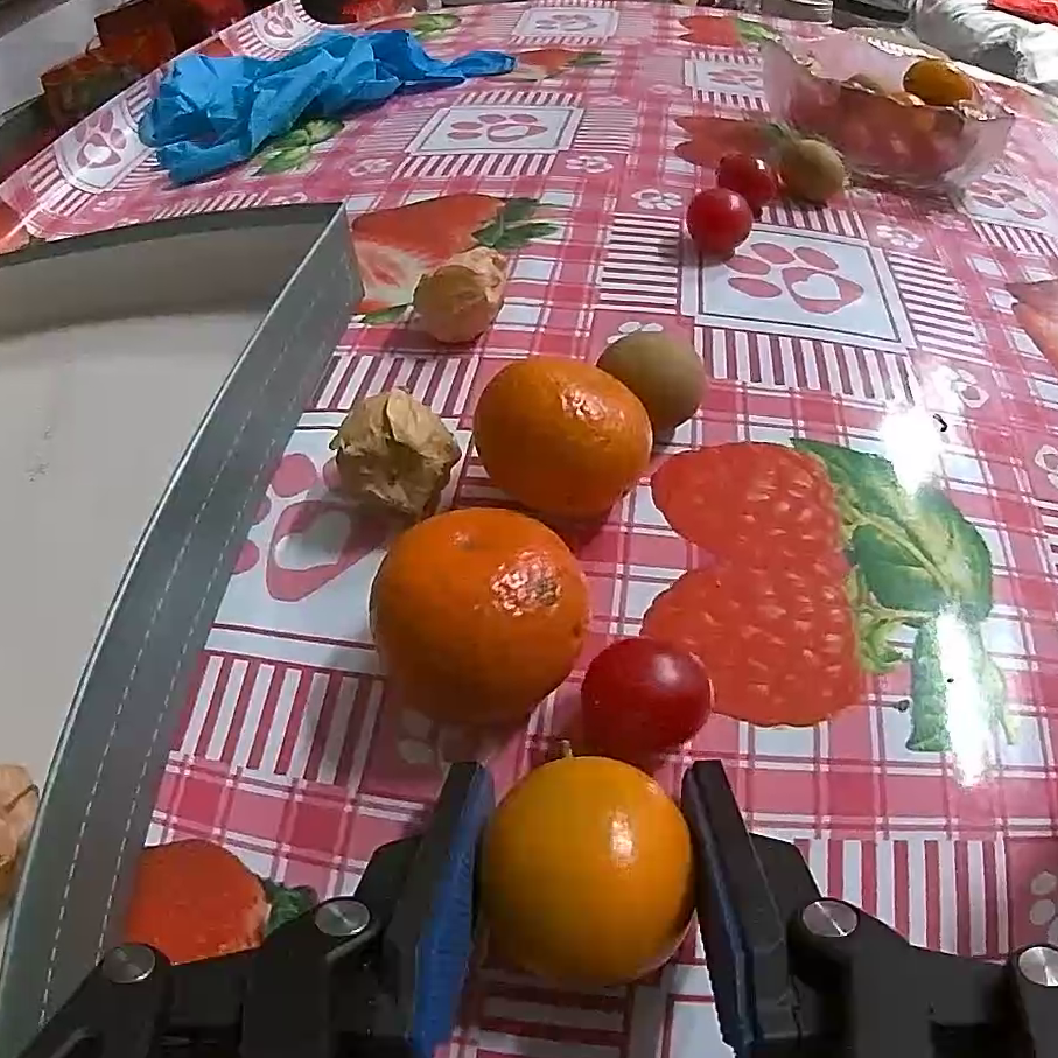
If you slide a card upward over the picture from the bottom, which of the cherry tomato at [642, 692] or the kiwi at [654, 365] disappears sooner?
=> The cherry tomato
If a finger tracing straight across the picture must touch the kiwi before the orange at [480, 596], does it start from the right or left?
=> Right
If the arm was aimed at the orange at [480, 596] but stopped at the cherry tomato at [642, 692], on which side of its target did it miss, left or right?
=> Right
